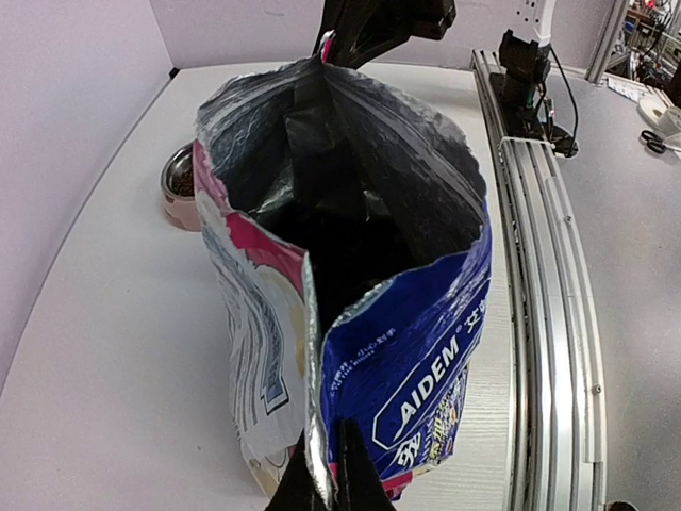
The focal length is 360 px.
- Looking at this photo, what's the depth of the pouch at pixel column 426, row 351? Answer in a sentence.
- I'd estimate 10.1 centimetres.
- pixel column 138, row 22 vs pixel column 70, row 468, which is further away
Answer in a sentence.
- Pixel column 138, row 22 is further.
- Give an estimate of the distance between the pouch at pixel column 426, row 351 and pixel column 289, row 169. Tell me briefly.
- approx 15.0 centimetres
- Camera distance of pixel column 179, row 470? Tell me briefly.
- Approximately 32.8 centimetres.
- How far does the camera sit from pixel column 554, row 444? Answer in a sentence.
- I'd estimate 30.0 centimetres.
